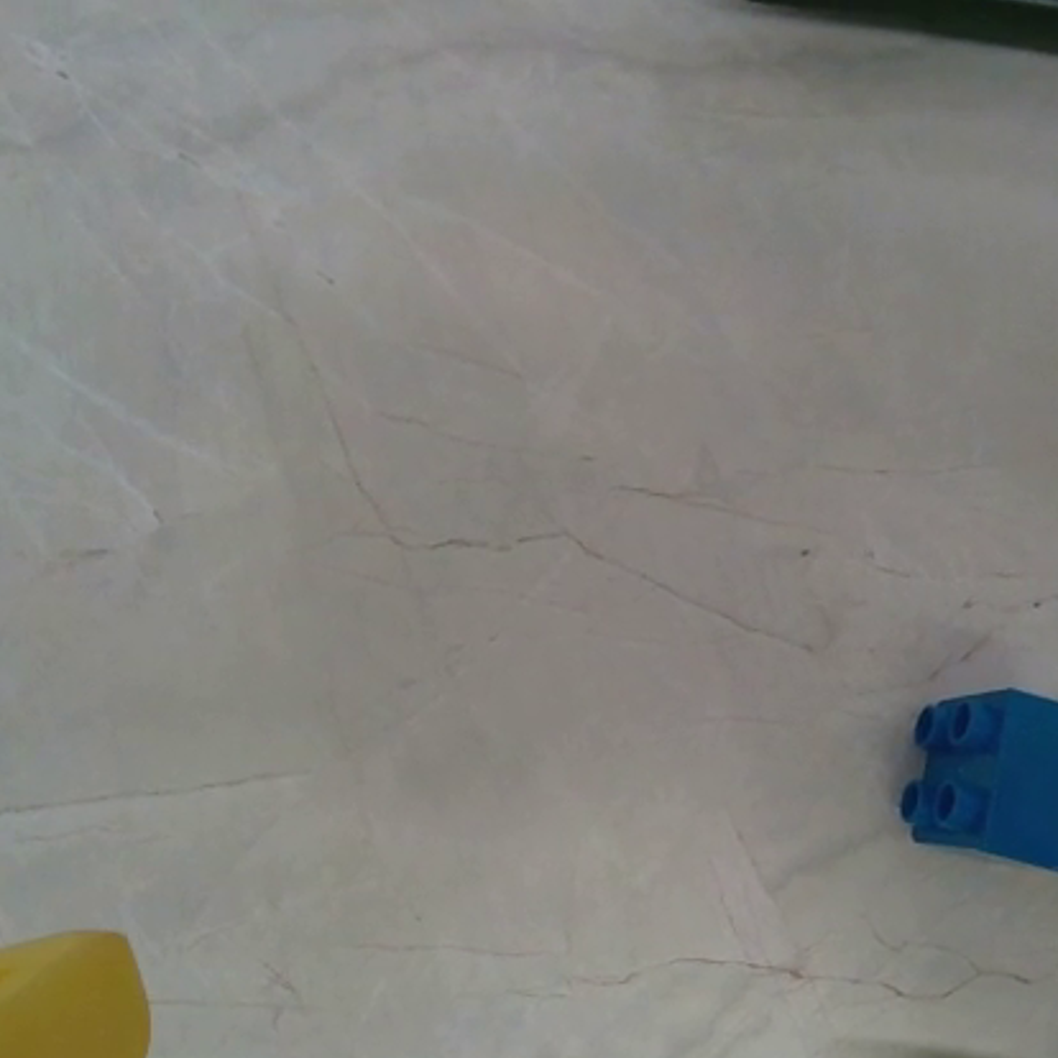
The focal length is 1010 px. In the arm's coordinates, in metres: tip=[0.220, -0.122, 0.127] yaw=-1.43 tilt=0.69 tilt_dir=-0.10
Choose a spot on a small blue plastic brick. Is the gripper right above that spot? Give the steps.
Small blue plastic brick: at (1005, 780)
Spot straight below the gripper: (530, 897)
Gap right in the image ≈ 0.085 m
Gap up in the image ≈ 0.021 m
Image right, in the arm's axes = (cos(yaw), sin(yaw)) = (cos(-1.43), sin(-1.43)) = (0.140, -0.990)
Image up, in the arm's axes = (-sin(yaw), cos(yaw)) = (0.990, 0.140)
Move = gap right × image right + gap up × image up = 0.085 × (0.140, -0.990) + 0.021 × (0.990, 0.140) = (0.033, -0.081) m
New position = tip + move = (0.220, -0.122) + (0.033, -0.081) = (0.253, -0.203) m
Distance to move = √(0.033² + (-0.081)²) = 0.087 m
Lined up (within 0.02 m)? 0.087 ≥ 0.02, so no
